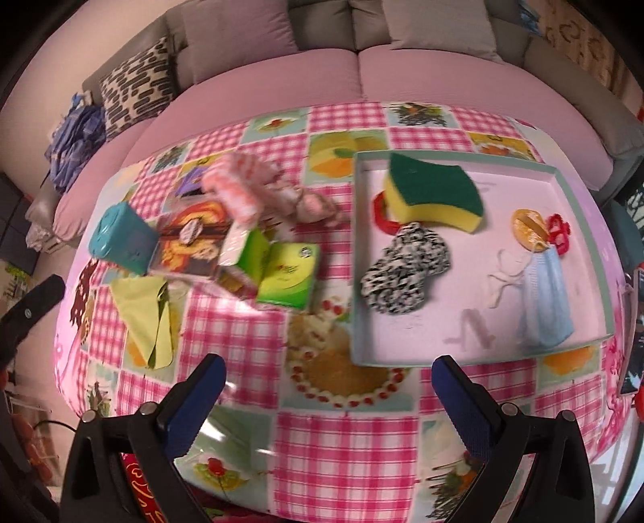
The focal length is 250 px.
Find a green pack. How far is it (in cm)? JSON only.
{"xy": [288, 278], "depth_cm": 22.1}
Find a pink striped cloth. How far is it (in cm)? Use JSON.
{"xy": [242, 189], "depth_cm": 17.0}
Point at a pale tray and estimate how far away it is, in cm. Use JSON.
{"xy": [356, 258], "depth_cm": 21.7}
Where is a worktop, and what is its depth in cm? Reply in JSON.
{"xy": [346, 447], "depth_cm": 17.6}
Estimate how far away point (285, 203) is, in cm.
22.7
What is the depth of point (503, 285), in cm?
19.7
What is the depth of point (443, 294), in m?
0.208
